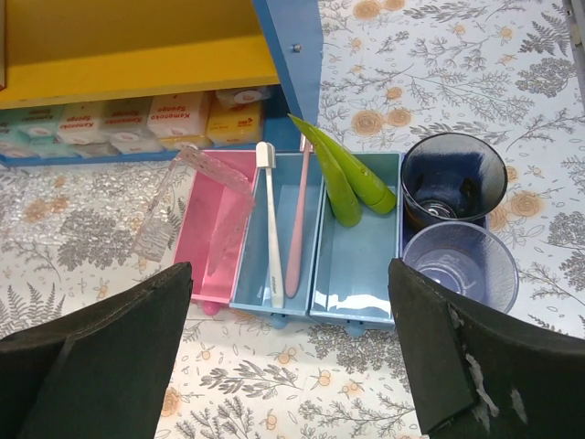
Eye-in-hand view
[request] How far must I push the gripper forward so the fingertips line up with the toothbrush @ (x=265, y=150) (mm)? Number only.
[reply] 213
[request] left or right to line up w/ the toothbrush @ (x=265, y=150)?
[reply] left
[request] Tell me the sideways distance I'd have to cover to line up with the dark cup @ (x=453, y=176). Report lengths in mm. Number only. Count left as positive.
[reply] -156
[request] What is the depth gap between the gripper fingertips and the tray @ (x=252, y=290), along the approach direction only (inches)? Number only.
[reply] 4.4
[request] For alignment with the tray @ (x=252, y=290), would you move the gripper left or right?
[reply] left
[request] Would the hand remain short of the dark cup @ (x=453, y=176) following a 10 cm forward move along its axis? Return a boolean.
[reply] true
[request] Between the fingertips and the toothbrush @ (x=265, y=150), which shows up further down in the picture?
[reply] the fingertips
